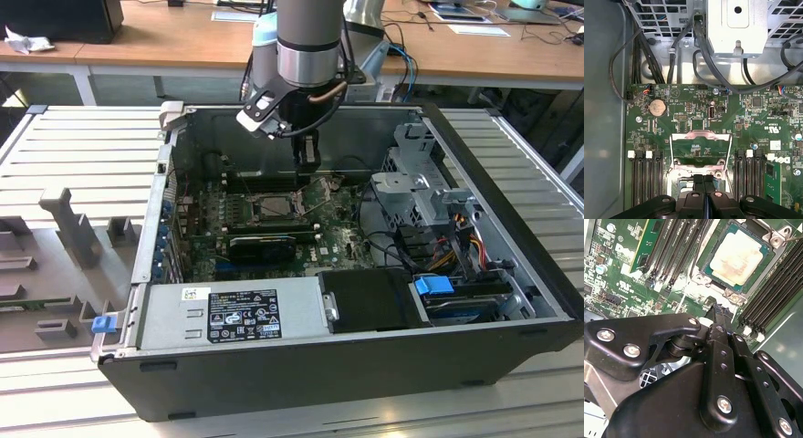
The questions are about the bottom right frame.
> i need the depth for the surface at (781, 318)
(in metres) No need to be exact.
Approx. 0.22 metres.
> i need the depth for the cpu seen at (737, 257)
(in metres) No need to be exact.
Approx. 0.18 metres.
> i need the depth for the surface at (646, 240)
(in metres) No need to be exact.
Approx. 0.16 metres.
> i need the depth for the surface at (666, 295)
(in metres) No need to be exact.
Approx. 0.19 metres.
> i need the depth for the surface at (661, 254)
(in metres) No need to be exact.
Approx. 0.19 metres.
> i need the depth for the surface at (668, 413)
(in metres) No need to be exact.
Approx. 0.06 metres.
